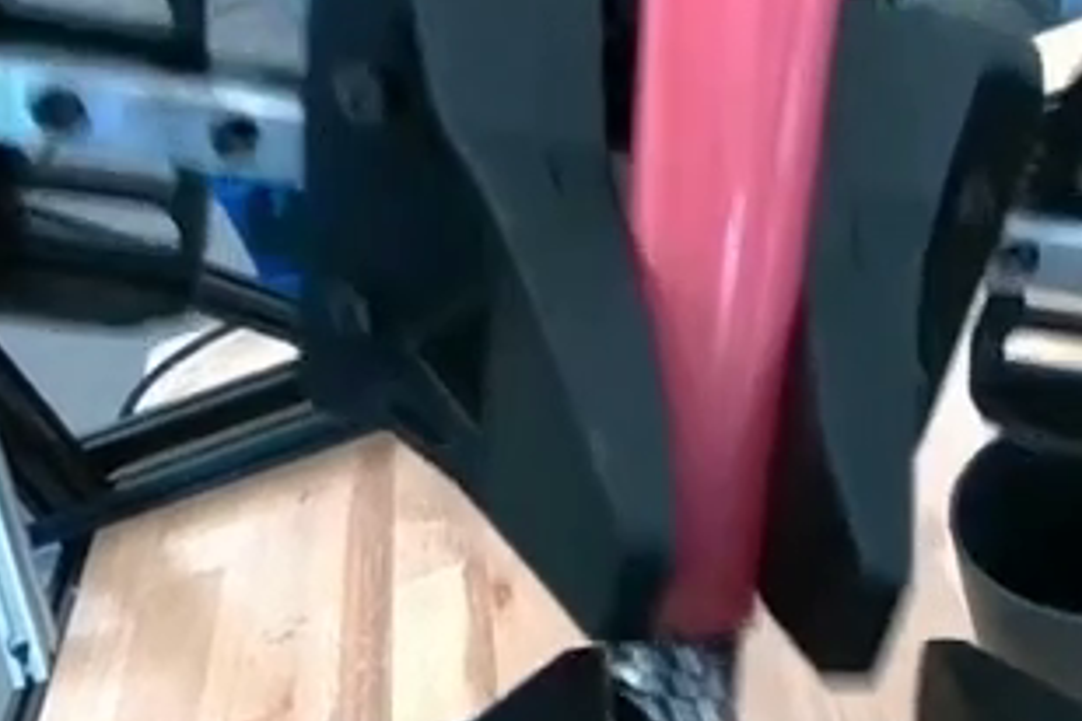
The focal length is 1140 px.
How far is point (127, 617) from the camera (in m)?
0.579
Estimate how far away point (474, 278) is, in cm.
13.0
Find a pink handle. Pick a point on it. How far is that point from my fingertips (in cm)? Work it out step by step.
Where the fingertips would meet: pixel (760, 687), depth ≈ 10.9 cm
Pink handle: pixel (705, 505), depth ≈ 9.5 cm
Ahead = object depth - fingertip depth = 9.5 - 10.9 = -1.4 cm
Right of the fingertips ≈ -0.6 cm
Down from the fingertips ≈ -1.8 cm
Total distance = √(ahead² + right² + down²) = √((-1.4)² + (-0.6)² + (-1.8)²) = 2.4 cm
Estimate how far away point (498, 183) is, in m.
0.103
